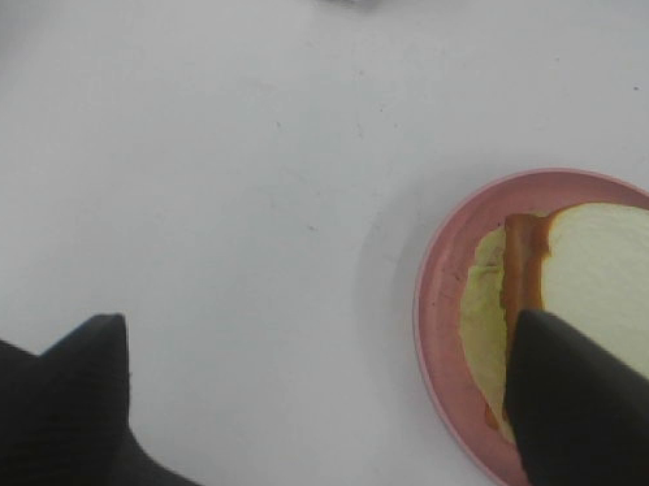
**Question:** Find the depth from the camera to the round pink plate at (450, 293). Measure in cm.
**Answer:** approximately 41.0 centimeters

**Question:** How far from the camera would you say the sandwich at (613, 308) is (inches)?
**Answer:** approximately 14.6 inches

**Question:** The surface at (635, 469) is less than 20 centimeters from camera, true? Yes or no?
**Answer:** yes

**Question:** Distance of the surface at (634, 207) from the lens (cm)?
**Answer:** approximately 39.8 centimeters

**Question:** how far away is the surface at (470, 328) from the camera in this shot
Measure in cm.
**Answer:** approximately 39.8 centimeters

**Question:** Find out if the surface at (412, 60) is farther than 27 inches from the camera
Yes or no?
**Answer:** no

